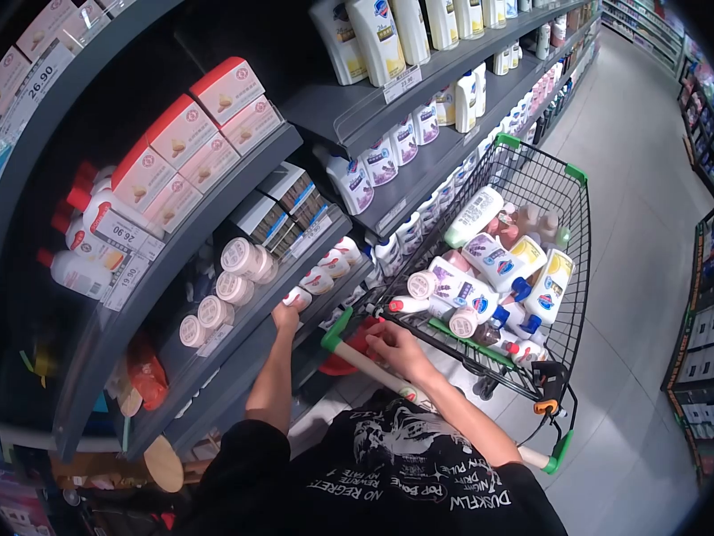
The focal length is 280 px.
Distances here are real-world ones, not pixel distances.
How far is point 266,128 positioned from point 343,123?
0.432 ft

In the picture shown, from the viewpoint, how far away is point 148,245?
27.1 centimetres

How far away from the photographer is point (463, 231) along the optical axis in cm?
71.0

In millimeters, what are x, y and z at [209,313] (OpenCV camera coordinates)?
(-289, 89, 480)

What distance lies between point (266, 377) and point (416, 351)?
0.259 metres

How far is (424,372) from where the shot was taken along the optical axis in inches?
14.56

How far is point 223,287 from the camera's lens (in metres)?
0.492

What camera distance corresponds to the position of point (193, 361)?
47.1 cm

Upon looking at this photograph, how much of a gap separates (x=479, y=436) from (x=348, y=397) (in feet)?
3.539

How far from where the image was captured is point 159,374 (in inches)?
19.07

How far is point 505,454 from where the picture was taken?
0.942 feet

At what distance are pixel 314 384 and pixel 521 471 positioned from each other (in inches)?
42.50

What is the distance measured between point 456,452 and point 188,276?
0.583m

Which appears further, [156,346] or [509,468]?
[156,346]

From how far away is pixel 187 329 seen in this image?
1.577 feet

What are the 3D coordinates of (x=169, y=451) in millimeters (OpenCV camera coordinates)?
(-660, 660, 640)

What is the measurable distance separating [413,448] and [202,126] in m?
0.477

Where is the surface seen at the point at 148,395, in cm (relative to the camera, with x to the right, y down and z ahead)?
(-48.0, 29.6, 44.7)

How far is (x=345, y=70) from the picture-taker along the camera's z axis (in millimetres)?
435
